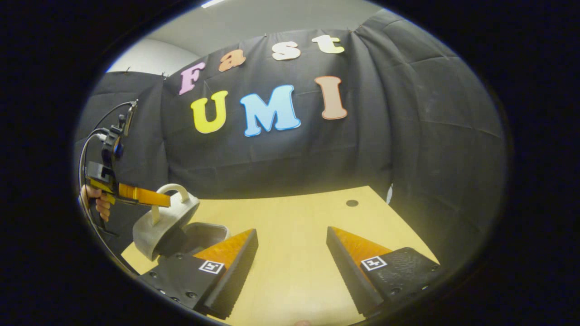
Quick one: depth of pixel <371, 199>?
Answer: About 56.9 centimetres
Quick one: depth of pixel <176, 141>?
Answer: About 88.2 centimetres
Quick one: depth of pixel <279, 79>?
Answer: About 76.5 centimetres
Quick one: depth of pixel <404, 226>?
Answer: About 33.9 centimetres
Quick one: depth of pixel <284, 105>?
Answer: About 80.2 centimetres
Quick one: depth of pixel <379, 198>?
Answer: About 56.4 centimetres
